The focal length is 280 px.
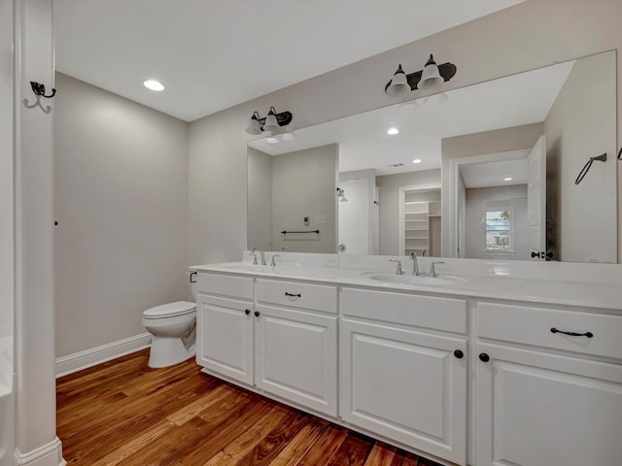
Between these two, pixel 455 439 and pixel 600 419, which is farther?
pixel 455 439

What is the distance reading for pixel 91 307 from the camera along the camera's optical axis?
7.75ft

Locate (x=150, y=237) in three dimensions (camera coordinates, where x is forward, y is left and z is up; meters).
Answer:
(2.77, 1.56, -0.04)

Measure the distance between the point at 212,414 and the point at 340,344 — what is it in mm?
932

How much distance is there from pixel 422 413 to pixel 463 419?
0.17 metres

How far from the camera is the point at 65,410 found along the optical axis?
1.76 m

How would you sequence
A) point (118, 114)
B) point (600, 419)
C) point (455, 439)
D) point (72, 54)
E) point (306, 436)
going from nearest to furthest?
1. point (600, 419)
2. point (455, 439)
3. point (306, 436)
4. point (72, 54)
5. point (118, 114)

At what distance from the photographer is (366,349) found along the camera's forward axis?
1.45 metres

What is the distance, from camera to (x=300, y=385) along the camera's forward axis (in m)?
1.67

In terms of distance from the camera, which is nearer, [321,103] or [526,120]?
[526,120]

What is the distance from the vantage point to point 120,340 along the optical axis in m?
2.56

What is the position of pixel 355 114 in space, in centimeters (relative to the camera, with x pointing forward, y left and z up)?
(206, -32, 86)

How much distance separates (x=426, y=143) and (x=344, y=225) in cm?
78

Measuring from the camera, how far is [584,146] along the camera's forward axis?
4.63ft

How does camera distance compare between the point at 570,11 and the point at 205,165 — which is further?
the point at 205,165

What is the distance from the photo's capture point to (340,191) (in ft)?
7.11

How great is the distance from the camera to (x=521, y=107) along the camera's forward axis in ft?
5.16

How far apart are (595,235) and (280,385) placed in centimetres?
186

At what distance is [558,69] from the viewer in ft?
4.83

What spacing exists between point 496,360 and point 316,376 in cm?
90

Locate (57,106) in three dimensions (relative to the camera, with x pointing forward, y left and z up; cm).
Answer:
(216, 192, 96)

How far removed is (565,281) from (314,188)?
1649 mm

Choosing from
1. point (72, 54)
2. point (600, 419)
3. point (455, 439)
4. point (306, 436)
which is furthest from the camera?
point (72, 54)
